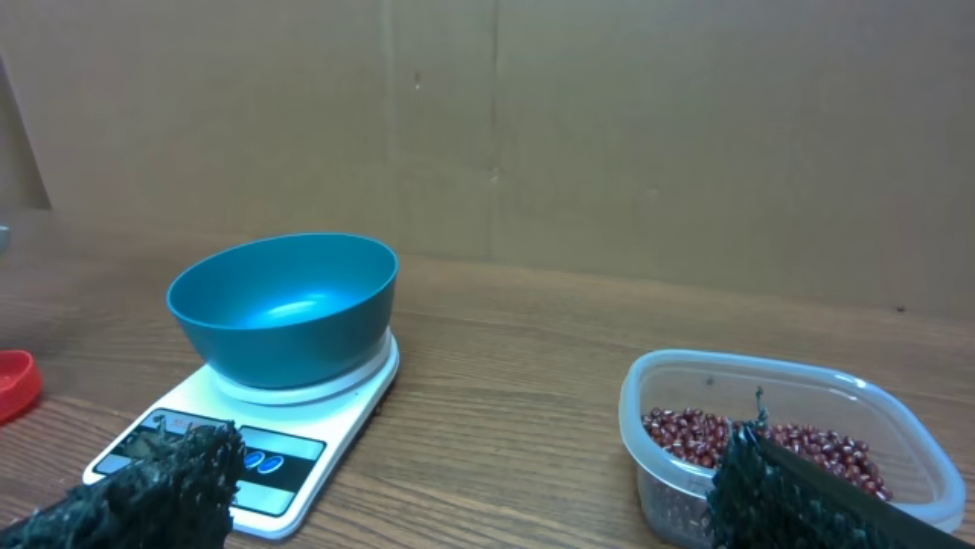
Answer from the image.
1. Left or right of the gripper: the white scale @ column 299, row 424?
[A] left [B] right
[A] left
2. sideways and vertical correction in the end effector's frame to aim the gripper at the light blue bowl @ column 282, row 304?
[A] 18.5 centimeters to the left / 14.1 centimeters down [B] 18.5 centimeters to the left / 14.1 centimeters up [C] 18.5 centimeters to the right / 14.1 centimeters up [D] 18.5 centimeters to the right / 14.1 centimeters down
[A] 18.5 centimeters to the left / 14.1 centimeters down
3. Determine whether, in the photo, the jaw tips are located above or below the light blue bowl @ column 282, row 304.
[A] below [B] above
[A] below
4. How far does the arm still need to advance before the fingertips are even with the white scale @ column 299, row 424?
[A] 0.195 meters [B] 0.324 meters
[A] 0.195 meters
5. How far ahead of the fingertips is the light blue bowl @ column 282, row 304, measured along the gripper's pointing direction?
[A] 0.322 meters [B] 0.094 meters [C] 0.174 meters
[A] 0.322 meters
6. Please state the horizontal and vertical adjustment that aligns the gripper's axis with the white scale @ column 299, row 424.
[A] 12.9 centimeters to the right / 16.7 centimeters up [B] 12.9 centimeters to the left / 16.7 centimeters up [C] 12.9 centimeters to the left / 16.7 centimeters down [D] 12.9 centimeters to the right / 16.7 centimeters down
[C] 12.9 centimeters to the left / 16.7 centimeters down
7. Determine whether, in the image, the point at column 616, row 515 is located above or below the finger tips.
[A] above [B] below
[B] below
